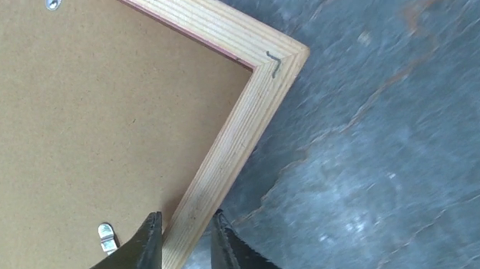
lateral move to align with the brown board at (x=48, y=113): 6.8 centimeters left.
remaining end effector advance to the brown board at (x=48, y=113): 4.6 centimeters.
